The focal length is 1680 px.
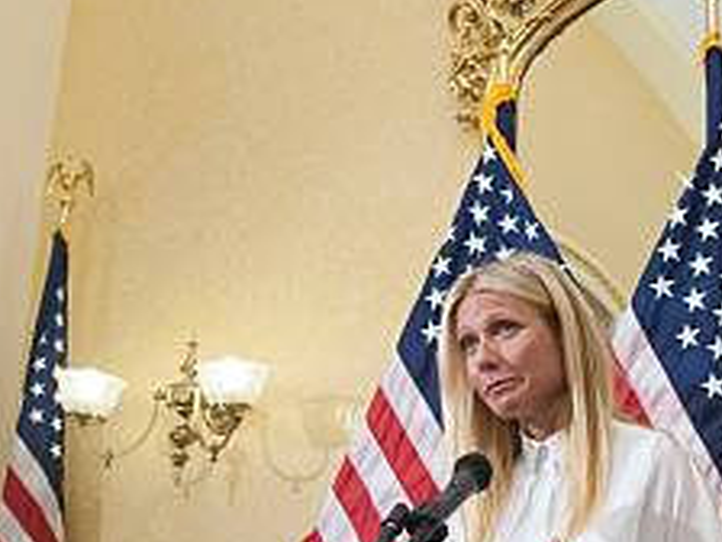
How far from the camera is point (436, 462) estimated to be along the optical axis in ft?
12.1

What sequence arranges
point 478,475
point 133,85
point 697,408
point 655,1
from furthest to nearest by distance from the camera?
point 133,85, point 655,1, point 697,408, point 478,475

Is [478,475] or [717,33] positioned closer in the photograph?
[478,475]

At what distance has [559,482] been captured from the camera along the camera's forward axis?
207 cm

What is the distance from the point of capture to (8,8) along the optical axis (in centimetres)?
508

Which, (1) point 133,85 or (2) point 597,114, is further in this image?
(1) point 133,85

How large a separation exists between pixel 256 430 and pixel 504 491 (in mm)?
2166

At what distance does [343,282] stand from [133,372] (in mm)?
648

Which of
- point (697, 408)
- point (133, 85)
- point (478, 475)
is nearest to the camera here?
point (478, 475)

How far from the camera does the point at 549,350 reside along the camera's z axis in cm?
214

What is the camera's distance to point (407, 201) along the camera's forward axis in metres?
4.28

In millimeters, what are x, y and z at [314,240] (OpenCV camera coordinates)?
(-118, -80, 4406)

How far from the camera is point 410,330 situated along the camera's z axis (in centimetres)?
387

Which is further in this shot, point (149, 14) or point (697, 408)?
point (149, 14)

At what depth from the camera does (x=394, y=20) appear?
4.52 meters

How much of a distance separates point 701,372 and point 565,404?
54.0 inches

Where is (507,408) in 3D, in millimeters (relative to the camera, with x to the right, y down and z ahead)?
(187, 175, 2145)

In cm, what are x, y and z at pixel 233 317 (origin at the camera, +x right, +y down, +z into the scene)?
(-32, 12, 445)

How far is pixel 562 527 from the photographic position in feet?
6.57

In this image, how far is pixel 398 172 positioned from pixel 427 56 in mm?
327

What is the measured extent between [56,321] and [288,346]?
64 centimetres

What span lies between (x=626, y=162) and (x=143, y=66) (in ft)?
5.49

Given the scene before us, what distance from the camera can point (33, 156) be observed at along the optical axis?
5.02 meters
